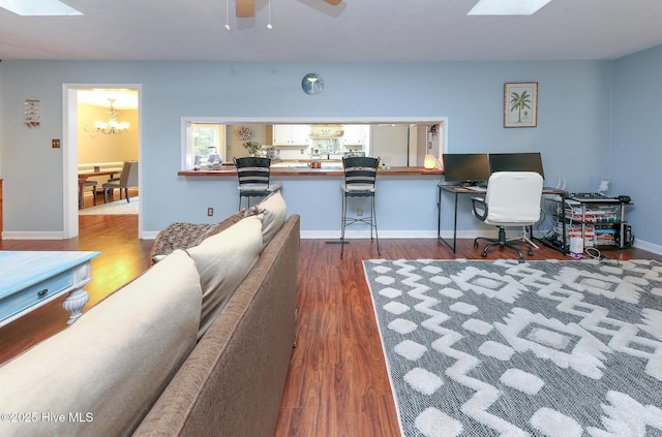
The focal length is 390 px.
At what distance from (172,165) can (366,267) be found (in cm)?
305

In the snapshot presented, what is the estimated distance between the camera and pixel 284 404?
1710mm

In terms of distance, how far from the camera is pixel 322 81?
5.07 meters

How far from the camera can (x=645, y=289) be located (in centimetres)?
309

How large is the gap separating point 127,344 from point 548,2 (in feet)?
12.7

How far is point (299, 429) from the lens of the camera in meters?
1.55

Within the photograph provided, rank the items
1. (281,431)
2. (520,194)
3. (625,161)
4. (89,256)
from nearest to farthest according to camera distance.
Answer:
(281,431), (89,256), (520,194), (625,161)

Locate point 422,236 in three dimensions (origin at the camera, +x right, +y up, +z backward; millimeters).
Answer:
(1250, -240, -5270)

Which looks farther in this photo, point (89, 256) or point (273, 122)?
point (273, 122)

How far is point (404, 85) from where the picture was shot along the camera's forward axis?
5.08 m

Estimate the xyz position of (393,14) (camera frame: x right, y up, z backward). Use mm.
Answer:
(553, 1802, -3412)

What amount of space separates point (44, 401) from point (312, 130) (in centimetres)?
857

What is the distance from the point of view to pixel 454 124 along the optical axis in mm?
5121

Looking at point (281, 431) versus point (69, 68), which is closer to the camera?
point (281, 431)

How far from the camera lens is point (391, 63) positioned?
5.05 m

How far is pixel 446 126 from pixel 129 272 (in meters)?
4.11

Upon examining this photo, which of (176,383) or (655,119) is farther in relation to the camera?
(655,119)

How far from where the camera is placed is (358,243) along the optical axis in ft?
16.4

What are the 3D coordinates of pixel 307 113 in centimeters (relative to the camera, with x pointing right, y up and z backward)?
(-31, 139, -510)

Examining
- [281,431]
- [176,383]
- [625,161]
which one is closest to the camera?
[176,383]

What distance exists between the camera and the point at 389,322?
2.50 meters

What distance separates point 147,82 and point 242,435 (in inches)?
207

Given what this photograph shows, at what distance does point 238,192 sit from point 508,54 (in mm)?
3841
